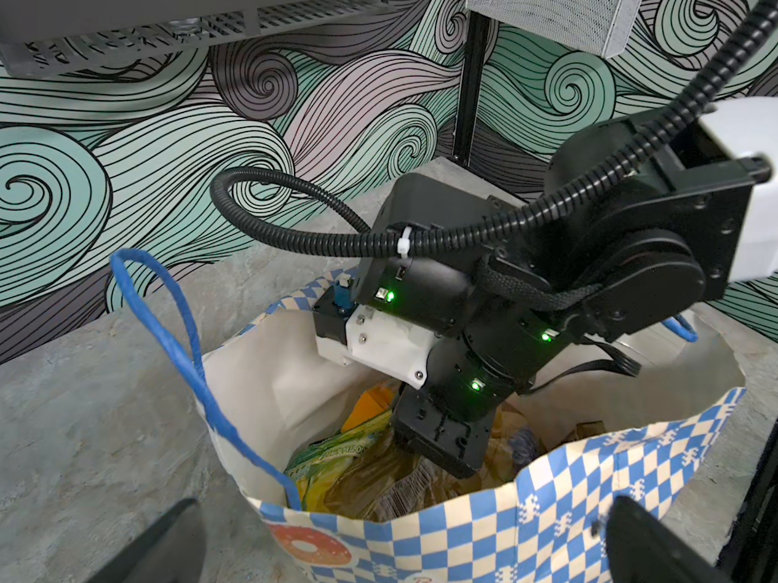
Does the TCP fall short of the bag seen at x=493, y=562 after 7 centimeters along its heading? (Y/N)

N

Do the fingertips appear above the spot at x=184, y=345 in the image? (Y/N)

N

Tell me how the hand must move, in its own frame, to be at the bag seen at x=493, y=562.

right 4.2 centimeters, down 10.7 centimeters and forward 5.3 centimeters

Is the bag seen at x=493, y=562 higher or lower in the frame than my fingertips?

lower

